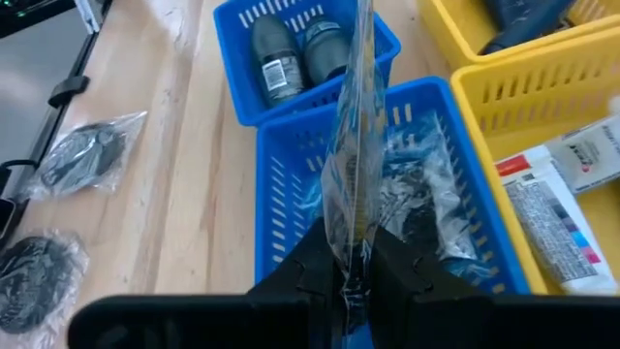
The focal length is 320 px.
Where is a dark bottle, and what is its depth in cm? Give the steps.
Pixel: (274, 44)
Opposite edges: (258, 63), (299, 54)
Size in the image = √((299 − 258)² + (63 − 54)²) = 42 px
Real size ≈ 3.4 cm
Depth = focal length × real size / size in the image = 320 × 3.4 / 42 = 25.9 cm
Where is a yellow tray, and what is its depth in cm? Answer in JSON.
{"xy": [530, 96], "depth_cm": 18.0}
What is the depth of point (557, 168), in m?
0.171
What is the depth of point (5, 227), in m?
0.304
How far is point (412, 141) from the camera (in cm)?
18.2
